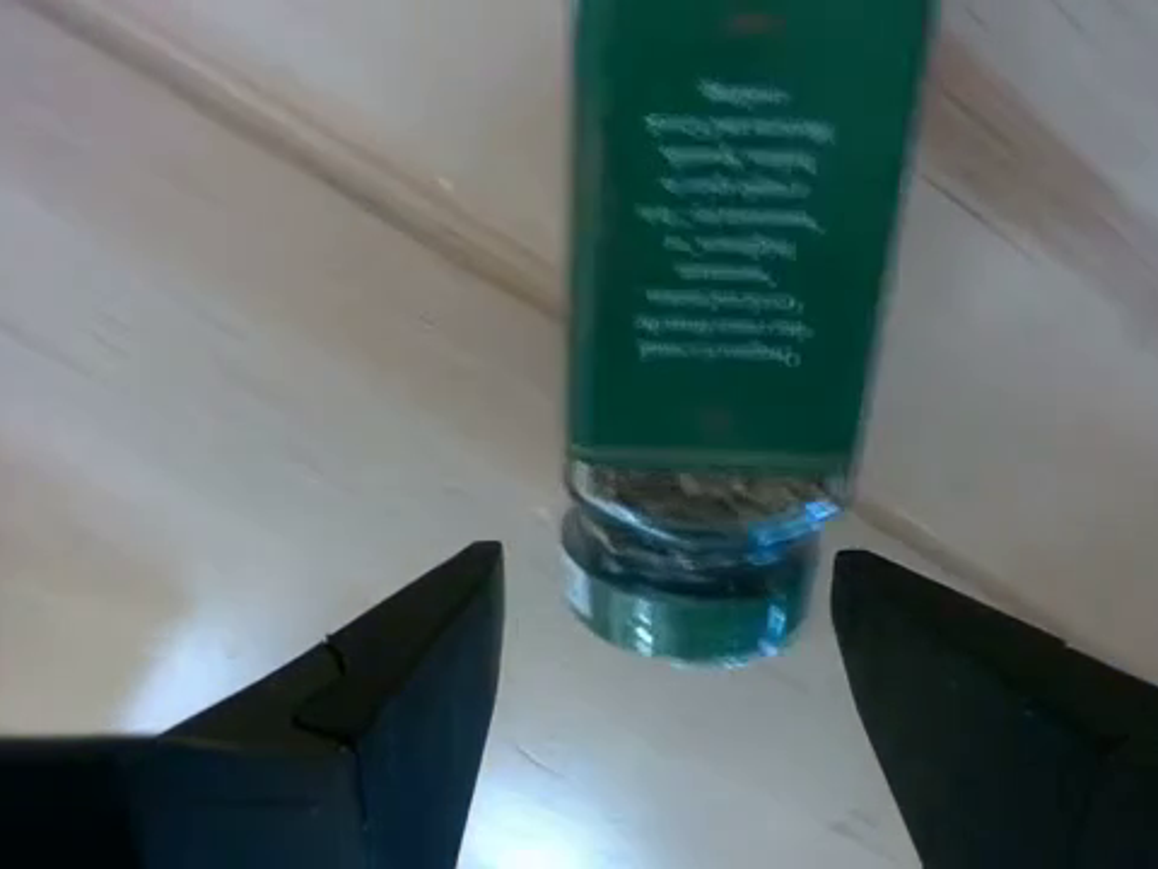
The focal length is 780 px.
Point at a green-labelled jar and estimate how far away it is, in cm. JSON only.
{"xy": [751, 288], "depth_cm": 9.8}
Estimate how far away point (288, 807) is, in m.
0.049
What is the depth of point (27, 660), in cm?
18.1
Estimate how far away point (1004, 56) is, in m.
0.125
